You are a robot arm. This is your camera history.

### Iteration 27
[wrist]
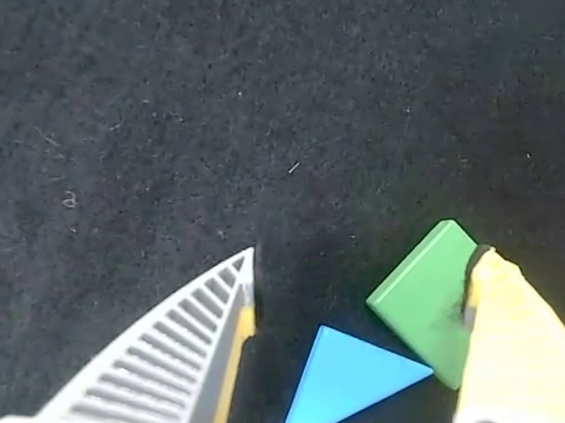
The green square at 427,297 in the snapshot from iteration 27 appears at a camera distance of 6 inches.

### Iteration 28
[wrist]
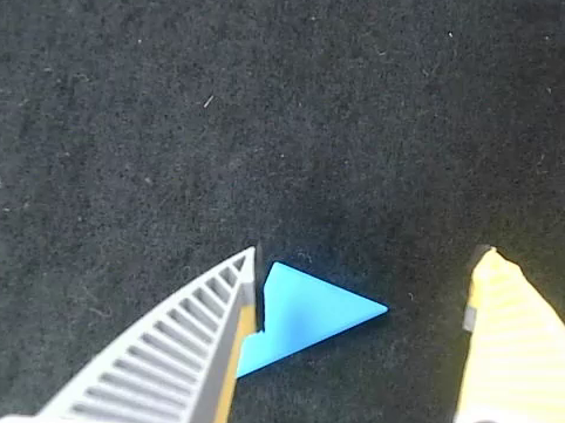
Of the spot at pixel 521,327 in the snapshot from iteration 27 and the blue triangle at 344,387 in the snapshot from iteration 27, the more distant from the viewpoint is the blue triangle at 344,387 in the snapshot from iteration 27.
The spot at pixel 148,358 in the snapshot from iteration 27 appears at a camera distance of 4 inches.
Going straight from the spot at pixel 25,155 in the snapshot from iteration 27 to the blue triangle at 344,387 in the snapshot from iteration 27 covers 4 inches.
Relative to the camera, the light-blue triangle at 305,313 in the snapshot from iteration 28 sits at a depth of 6 inches.
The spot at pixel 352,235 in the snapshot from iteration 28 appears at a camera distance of 6 inches.
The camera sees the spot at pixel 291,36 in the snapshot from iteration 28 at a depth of 6 inches.
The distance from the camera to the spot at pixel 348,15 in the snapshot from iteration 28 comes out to 6 inches.
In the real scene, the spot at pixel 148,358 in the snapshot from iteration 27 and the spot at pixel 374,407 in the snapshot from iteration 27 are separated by 3 inches, point to point.
